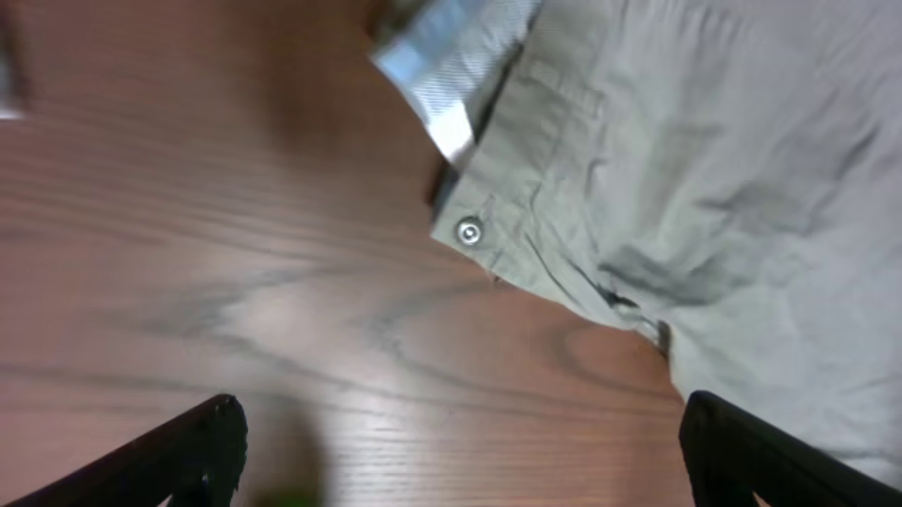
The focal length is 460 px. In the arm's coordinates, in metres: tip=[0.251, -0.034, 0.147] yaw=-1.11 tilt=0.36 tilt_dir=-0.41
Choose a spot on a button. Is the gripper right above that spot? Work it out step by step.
Button: at (471, 224)
Going straight down, the gripper lands at: (370, 252)
Offset right in the picture ≈ 0.049 m
Offset up in the picture ≈ 0.016 m
Picture right, in the arm's axes = (cos(yaw), sin(yaw)) = (cos(-1.11), sin(-1.11)) = (0.445, -0.896)
Picture up, in the arm's axes = (-sin(yaw), cos(yaw)) = (0.896, 0.445)
Move = offset right × picture right + offset up × picture up = 0.049 × (0.445, -0.896) + 0.016 × (0.896, 0.445) = (0.036, -0.037) m
Goal = tip + move = (0.251, -0.034) + (0.036, -0.037) = (0.287, -0.071) m
Length of the move = √(0.036² + (-0.037)²) = 0.052 m
Lined up (within 0.02 m)? 0.052 ≥ 0.02, so no
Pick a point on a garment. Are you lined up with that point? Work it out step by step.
Garment: at (674, 197)
Going straight down, the gripper lands at: (370, 252)
Offset right in the picture ≈ 0.185 m
Offset up in the picture ≈ 0.026 m
Picture right, in the arm's axes = (cos(yaw), sin(yaw)) = (cos(-1.11), sin(-1.11)) = (0.445, -0.896)
Picture up, in the arm's axes = (-sin(yaw), cos(yaw)) = (0.896, 0.445)
Move = offset right × picture right + offset up × picture up = 0.185 × (0.445, -0.896) + 0.026 × (0.896, 0.445) = (0.106, -0.154) m
Goal = tip + move = (0.251, -0.034) + (0.106, -0.154) = (0.357, -0.188) m
Length of the move = √(0.106² + (-0.154)²) = 0.187 m
Lined up (within 0.02 m)? 0.187 ≥ 0.02, so no
